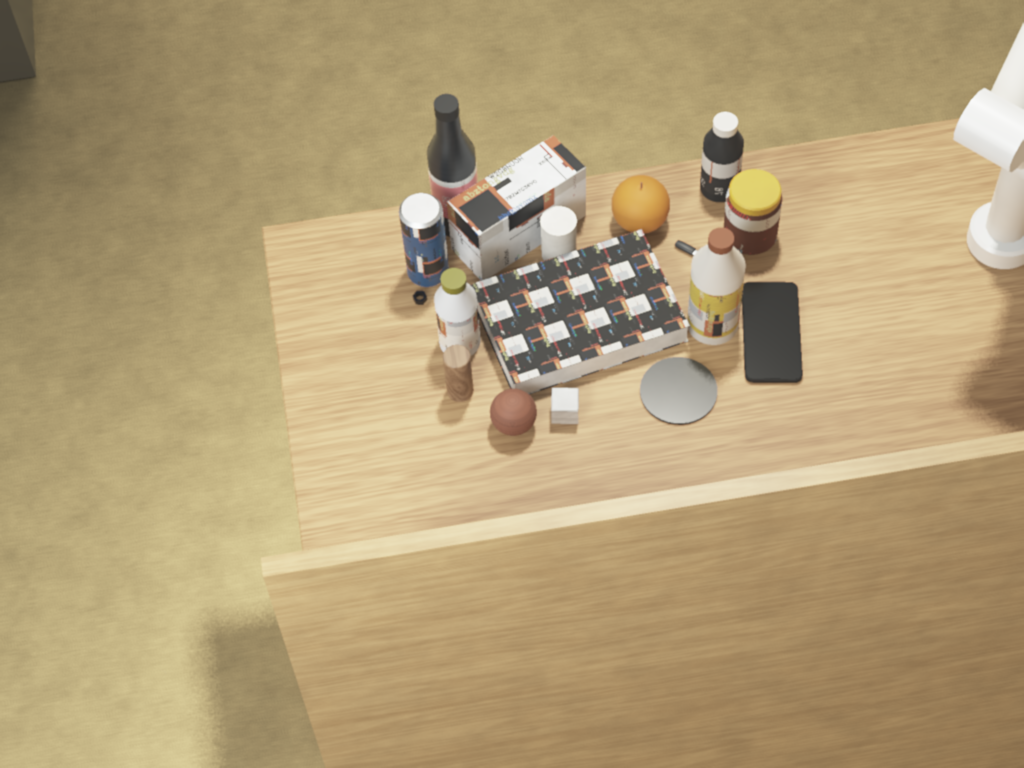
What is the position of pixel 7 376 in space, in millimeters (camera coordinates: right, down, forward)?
(-860, -13, 3318)

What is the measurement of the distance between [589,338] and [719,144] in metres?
0.299

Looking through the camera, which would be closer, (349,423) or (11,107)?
(349,423)

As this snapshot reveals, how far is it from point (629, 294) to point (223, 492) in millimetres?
1043

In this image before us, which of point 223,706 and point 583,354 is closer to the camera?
point 583,354

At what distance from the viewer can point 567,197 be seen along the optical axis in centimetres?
244.2

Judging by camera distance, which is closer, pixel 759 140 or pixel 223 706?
pixel 223 706

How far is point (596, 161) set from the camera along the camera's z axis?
351.6 cm

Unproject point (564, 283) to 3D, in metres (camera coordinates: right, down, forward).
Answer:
(0.065, -0.124, 2.408)

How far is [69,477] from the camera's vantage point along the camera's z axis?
10.533ft

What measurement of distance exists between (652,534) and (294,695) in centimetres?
127.7

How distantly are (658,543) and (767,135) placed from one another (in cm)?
179.5

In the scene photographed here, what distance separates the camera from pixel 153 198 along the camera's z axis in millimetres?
3507

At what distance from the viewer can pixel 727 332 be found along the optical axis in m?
2.379

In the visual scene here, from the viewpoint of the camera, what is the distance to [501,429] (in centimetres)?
230.8

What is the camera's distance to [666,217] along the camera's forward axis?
2.461m

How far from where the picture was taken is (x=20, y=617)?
121.28 inches
